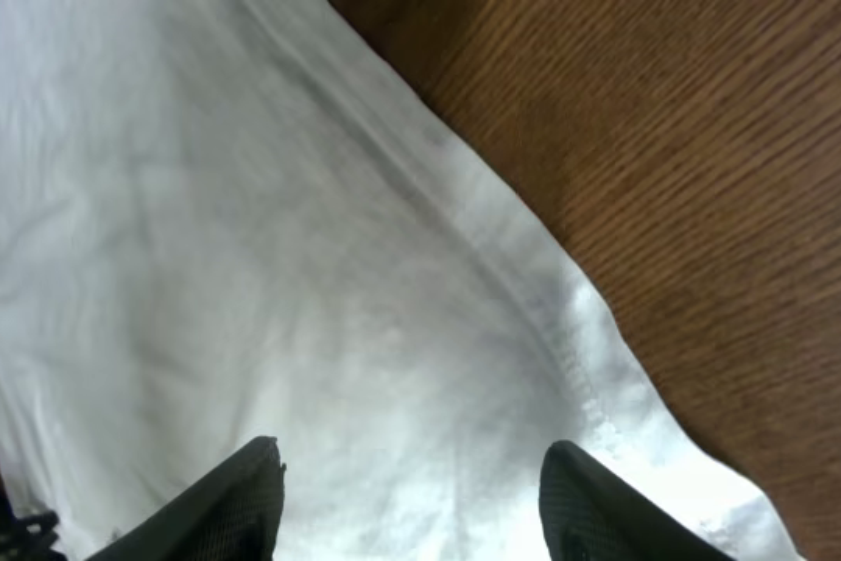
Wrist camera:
Laterally, the shirt near (229,281) lies away from the gripper tips by 0.08 m to the left.
For the fingertips to be even with the shirt near (229,281), the arm must advance 0.12 m.
